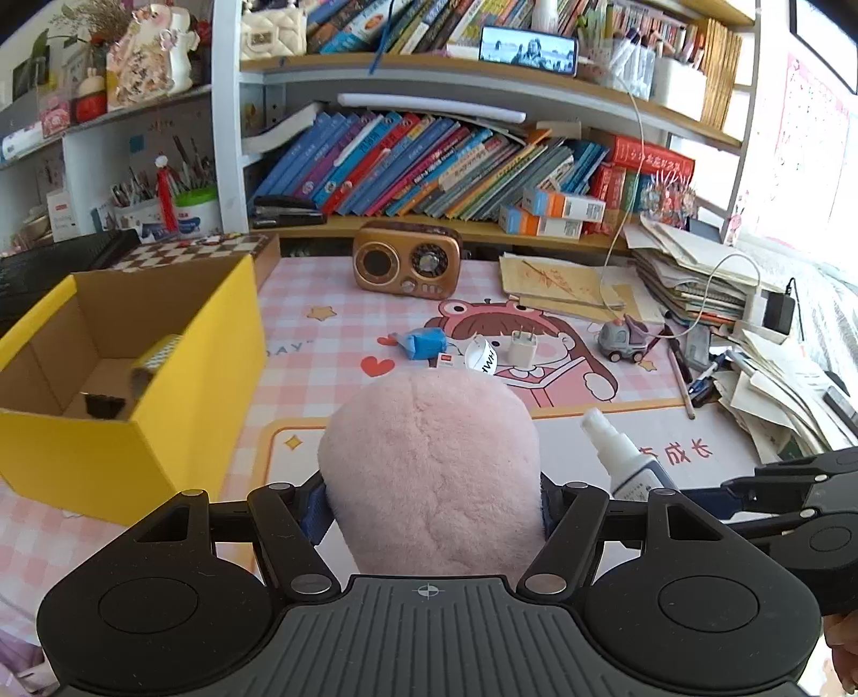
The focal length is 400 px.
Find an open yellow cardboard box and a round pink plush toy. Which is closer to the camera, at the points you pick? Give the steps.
Open yellow cardboard box: pixel (160, 419), depth ≈ 18.3 cm
Round pink plush toy: pixel (429, 472), depth ≈ 10.5 cm
Comparison: 10.5 < 18.3
Closer to the camera: round pink plush toy
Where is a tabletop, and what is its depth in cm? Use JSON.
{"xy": [321, 343], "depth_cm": 42.1}
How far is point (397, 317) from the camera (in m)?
0.47
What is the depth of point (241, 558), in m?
0.22
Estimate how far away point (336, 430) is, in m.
0.12
